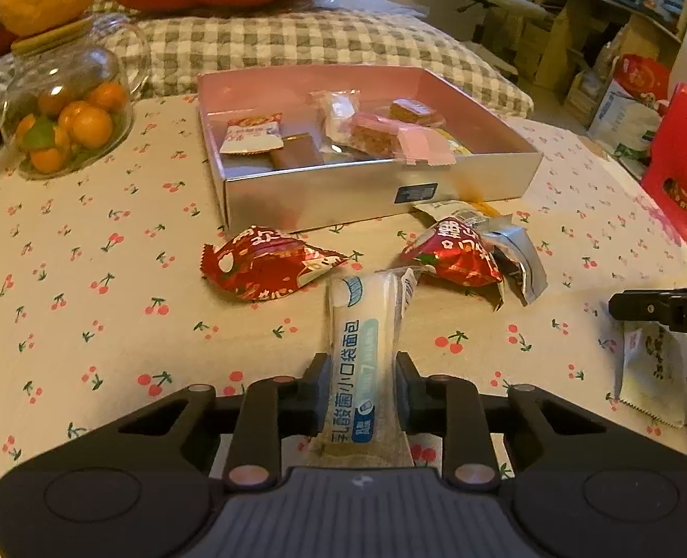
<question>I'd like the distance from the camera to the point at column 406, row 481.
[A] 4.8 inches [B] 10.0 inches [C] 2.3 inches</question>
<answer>[C] 2.3 inches</answer>
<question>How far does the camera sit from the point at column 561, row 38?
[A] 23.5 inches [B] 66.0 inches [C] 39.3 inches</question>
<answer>[B] 66.0 inches</answer>
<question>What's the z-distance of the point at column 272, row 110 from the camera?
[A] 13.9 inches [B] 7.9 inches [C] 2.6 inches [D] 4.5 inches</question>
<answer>[A] 13.9 inches</answer>
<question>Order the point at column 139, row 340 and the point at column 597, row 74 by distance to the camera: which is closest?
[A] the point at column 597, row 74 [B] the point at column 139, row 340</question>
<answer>[B] the point at column 139, row 340</answer>
